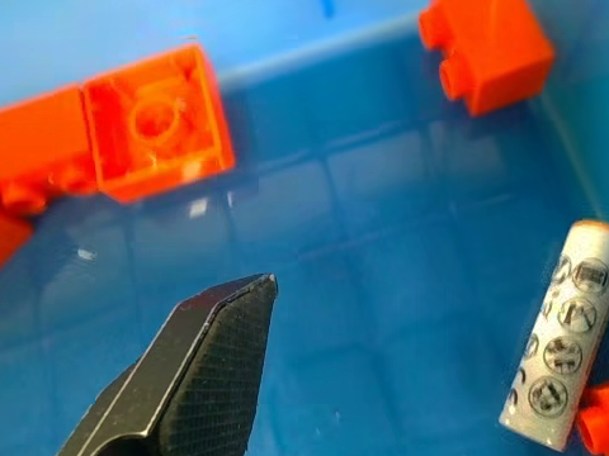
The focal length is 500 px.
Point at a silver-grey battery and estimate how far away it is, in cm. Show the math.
Pixel: (566, 333)
Edge pixels: (535, 319), (599, 343)
Apparent span = sqrt((599 - 535)^2 + (343 - 319)^2) = 68 px
Real span: about 1.5 cm
Distance from the camera = focal length * real span / apparent span = 500 * 1.5 / 68 = 11.0 cm
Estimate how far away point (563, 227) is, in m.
0.135
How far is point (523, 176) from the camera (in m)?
0.139
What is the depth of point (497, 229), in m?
0.137
